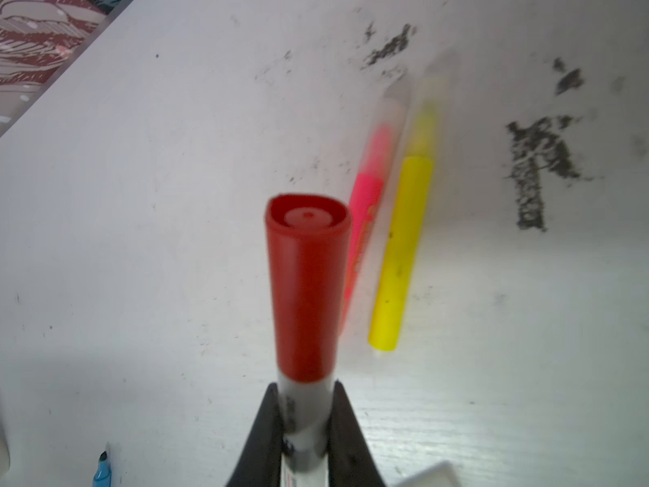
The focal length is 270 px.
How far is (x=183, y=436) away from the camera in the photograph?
0.763 feet

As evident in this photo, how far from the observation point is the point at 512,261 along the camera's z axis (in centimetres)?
13.4

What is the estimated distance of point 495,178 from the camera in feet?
0.44

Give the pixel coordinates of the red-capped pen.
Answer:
(306, 286)

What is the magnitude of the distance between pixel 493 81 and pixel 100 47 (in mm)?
338

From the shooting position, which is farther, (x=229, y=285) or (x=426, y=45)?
(x=229, y=285)

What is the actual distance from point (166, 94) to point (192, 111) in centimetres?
3.6

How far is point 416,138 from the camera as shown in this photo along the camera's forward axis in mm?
141

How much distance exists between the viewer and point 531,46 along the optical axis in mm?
127

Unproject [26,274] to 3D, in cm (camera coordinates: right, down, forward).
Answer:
(-40.6, 3.9, 34.1)

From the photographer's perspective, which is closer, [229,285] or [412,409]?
[412,409]

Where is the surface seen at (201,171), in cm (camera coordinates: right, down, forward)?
(-9.6, -5.3, 20.6)

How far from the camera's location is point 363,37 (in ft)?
0.50

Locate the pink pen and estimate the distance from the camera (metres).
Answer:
[367,202], 0.147 metres

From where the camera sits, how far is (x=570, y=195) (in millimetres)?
125

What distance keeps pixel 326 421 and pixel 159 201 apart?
227mm

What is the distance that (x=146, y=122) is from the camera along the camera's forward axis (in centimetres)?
22.8

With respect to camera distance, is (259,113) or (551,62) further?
(259,113)

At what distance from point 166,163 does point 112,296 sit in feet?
0.48
